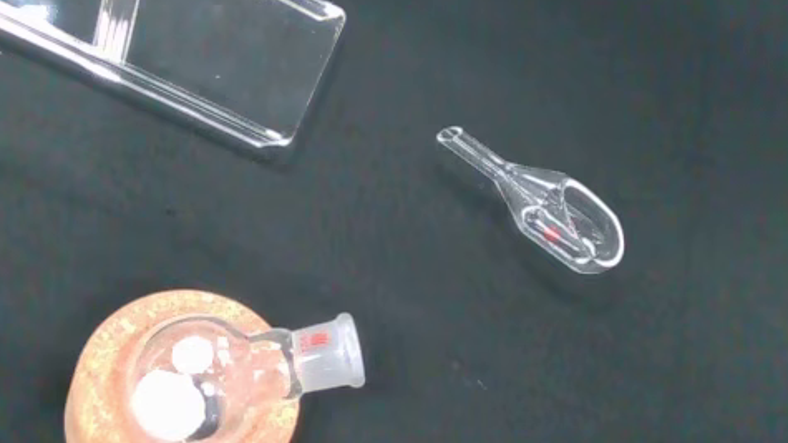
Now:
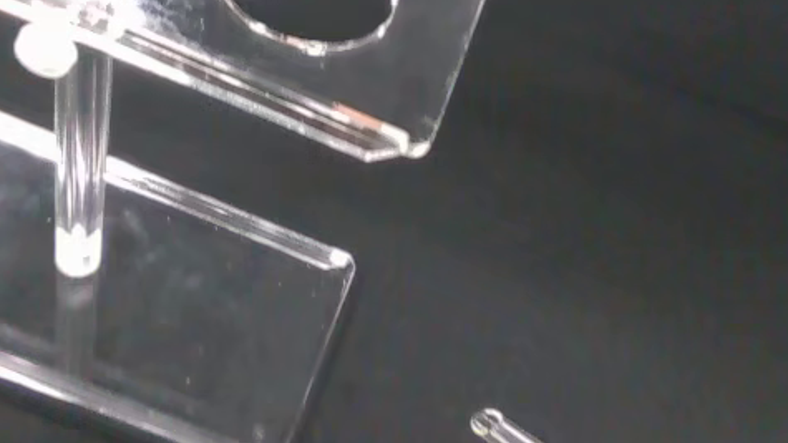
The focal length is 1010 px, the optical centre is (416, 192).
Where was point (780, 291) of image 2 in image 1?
[678, 80]
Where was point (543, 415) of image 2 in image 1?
[491, 141]
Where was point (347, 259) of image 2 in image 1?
[339, 12]
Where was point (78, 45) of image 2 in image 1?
out of view
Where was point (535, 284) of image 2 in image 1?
[486, 51]
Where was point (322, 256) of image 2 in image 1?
[318, 9]
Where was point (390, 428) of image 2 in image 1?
[373, 135]
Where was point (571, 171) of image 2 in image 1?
out of view
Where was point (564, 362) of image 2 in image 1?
[508, 108]
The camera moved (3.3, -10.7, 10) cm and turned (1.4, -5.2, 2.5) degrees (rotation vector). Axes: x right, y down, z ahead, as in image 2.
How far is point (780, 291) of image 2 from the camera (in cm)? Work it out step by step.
Same point in image 1: (678, 80)
Lens distortion: small
With the camera's turn undone = (678, 80) rotated by (-1.4, 5.2, -2.5) degrees = (773, 89)
Disparity in y = 89 − 291 = -202 px
Pixels from centre = 89 − 192 = -103 px
Depth = (focal length × move down − pixels from centre × move ahead) ÷ disparity = (1010 × (-10.7) − (-103) × 10) ÷ (-202) = (-10807 − (-1030)) ÷ (-202) = -9777 ÷ (-202) = 48.4 cm
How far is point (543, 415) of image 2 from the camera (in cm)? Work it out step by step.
Same point in image 1: (491, 141)
Lens distortion: small
With the camera's turn undone = (491, 141) rotated by (-1.4, 5.2, -2.5) degrees = (582, 160)
Disparity in y = 160 − 415 = -255 px
Pixels from centre = 160 − 192 = -32 px
Depth = (focal length × move down − pixels from centre × move ahead) ÷ disparity = (1010 × (-10.7) − (-32) × 10) ÷ (-255) = (-10807 − (-320)) ÷ (-255) = -10487 ÷ (-255) = 41.1 cm
